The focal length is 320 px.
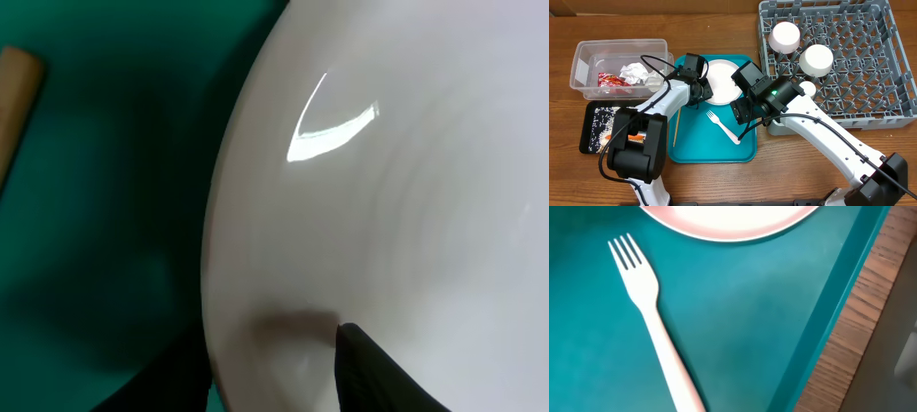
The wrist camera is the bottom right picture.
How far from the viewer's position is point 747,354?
251 millimetres

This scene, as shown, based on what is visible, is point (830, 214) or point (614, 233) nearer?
point (830, 214)

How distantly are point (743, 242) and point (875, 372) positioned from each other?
0.444 ft

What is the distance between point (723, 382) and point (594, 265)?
0.140 metres

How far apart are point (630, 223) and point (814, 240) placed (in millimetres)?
142

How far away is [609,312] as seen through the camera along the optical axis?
10.38 inches

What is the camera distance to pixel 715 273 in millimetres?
251

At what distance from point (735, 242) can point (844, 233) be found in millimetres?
82

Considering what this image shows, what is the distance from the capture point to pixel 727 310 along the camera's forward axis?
0.252m

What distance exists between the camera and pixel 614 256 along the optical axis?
254 mm

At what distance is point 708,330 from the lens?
0.833 feet

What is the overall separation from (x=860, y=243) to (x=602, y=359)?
222 millimetres

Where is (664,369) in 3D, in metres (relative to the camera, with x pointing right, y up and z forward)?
(-0.054, -0.048, 0.252)

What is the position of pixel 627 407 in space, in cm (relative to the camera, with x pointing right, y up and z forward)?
(-8.8, -8.3, 26.6)

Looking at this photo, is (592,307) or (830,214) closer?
(830,214)

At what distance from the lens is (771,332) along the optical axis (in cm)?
24.8

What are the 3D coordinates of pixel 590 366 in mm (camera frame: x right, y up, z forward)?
(-119, -48, 268)

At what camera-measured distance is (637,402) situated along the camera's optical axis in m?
0.264

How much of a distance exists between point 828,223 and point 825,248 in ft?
0.062

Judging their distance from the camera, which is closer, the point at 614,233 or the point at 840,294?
the point at 840,294

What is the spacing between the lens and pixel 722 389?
0.255 meters
